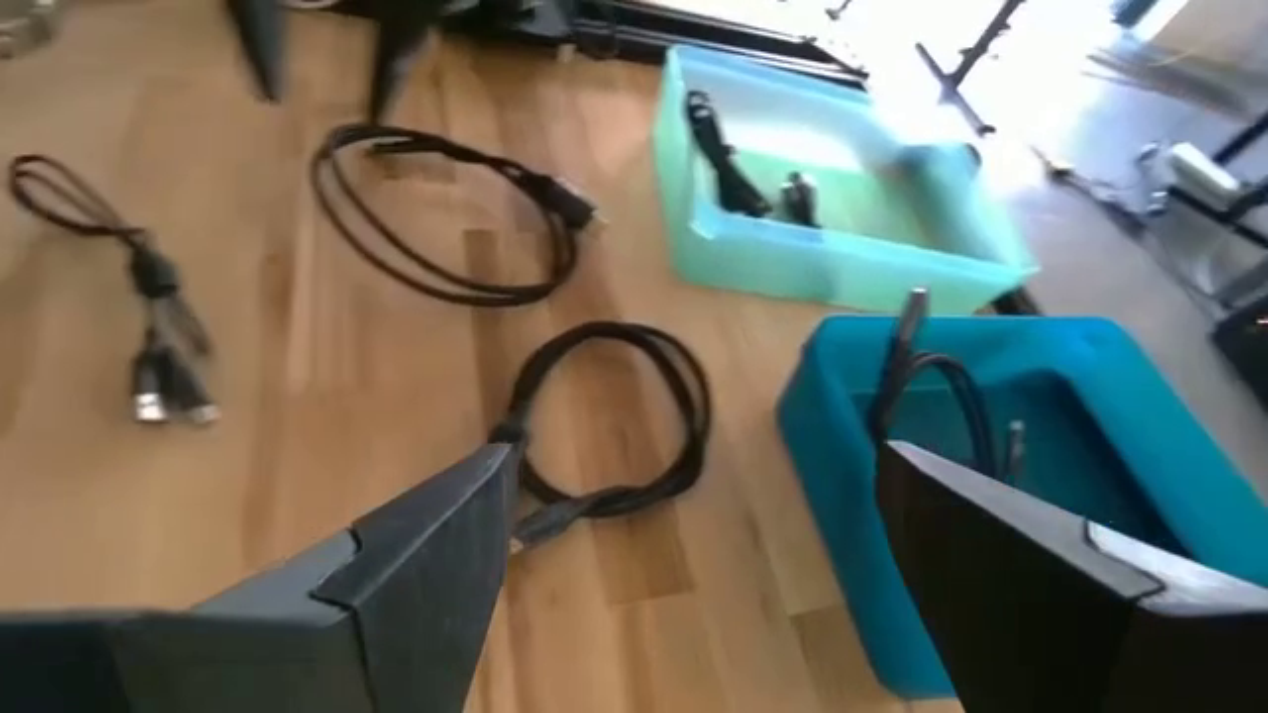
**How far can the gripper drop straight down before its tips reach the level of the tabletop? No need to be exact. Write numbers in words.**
eight inches

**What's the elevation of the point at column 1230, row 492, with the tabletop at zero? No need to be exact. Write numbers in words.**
two inches

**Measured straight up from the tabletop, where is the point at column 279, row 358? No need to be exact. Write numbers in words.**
zero inches

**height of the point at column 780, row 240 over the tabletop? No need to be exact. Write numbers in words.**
two inches

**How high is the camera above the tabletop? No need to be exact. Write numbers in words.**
eleven inches

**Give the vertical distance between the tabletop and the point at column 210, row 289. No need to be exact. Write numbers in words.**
zero inches

